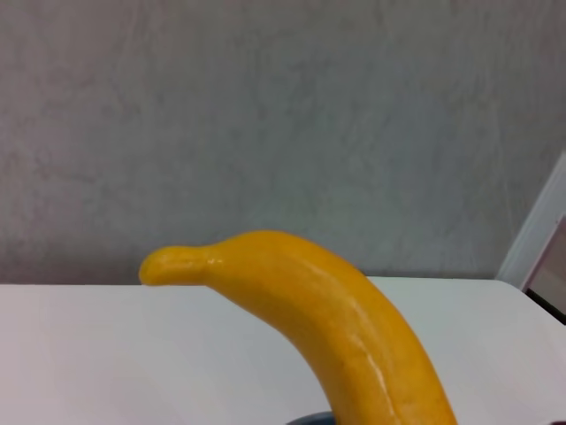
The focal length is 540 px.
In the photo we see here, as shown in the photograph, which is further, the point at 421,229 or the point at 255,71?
the point at 421,229

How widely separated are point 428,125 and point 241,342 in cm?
31.9

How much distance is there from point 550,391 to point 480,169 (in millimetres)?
264

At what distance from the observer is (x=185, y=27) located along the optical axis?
0.48m

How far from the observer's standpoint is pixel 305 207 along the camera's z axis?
62.0 centimetres

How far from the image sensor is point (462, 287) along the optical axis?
2.399 feet

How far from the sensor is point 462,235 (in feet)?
2.36

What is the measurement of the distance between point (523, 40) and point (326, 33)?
0.769ft

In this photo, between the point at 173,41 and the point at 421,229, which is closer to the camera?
the point at 173,41

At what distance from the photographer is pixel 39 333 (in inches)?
17.64

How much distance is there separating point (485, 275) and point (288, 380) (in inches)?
16.42

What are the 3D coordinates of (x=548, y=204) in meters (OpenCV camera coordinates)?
(0.362, -0.014, 0.725)

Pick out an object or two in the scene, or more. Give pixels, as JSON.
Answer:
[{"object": "banana", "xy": [327, 320]}]

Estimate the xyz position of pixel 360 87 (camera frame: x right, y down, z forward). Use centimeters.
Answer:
(8.7, -13.3, 56.2)

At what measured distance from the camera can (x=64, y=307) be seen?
0.48 meters

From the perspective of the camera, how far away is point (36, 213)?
1.727 ft

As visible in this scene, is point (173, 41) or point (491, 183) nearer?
point (173, 41)

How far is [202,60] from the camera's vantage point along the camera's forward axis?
49.8 centimetres
